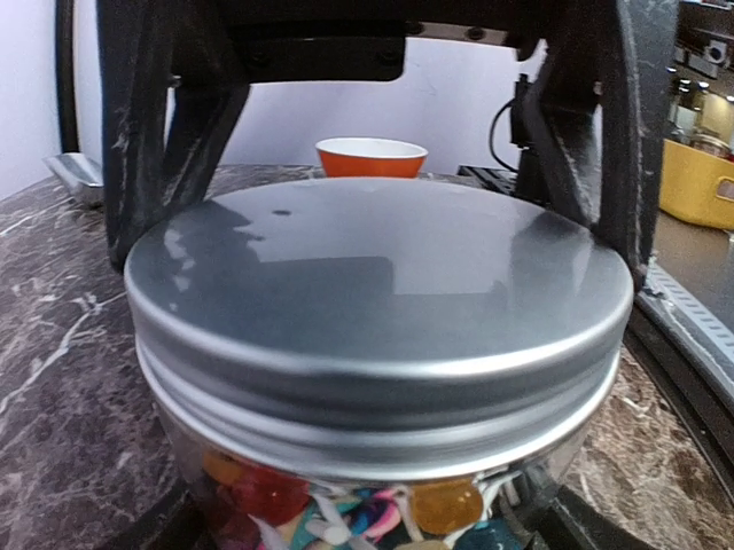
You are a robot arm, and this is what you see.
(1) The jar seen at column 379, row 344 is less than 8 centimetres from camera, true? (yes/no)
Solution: Yes.
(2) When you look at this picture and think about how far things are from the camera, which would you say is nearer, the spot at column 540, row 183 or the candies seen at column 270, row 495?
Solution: The candies seen at column 270, row 495.
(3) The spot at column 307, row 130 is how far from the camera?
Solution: About 60.2 centimetres.
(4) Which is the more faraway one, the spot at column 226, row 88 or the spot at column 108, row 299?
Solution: The spot at column 108, row 299.
